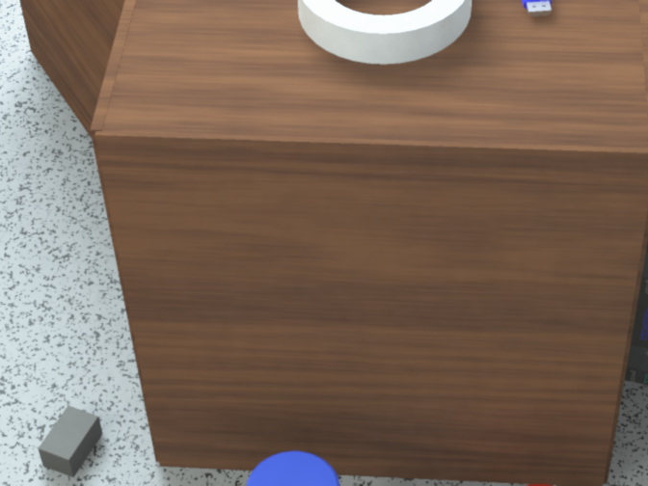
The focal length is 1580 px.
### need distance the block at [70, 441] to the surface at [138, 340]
5.5 in

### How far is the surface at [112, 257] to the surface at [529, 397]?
16.1 in

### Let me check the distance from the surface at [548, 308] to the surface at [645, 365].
8.5 in

